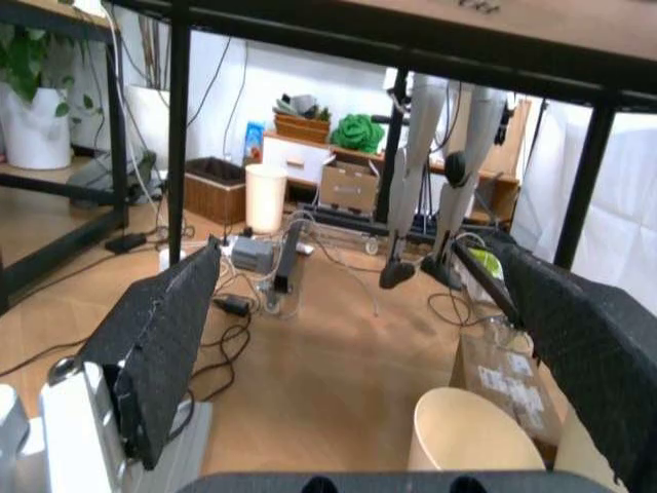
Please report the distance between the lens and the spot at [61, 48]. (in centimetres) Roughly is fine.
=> It's roughly 228 centimetres from the lens.
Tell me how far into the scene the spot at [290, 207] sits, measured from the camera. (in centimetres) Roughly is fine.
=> Looks like 243 centimetres.
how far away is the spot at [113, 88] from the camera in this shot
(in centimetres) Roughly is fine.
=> That's 154 centimetres.
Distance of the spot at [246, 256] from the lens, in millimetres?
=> About 1583 millimetres.
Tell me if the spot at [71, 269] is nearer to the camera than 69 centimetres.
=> no
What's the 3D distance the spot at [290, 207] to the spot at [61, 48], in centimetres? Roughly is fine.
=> Close to 178 centimetres.
